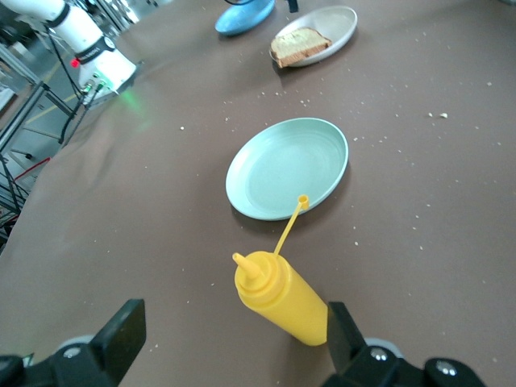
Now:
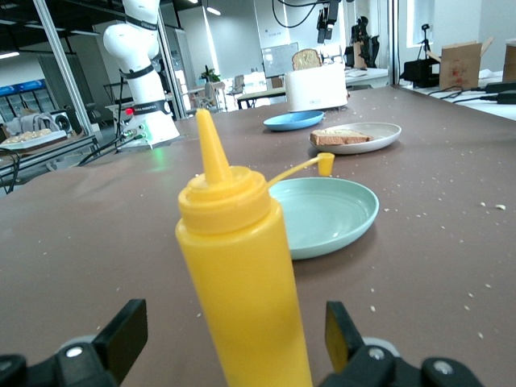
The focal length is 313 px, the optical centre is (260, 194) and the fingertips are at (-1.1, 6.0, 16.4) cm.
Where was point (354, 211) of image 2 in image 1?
[330, 149]
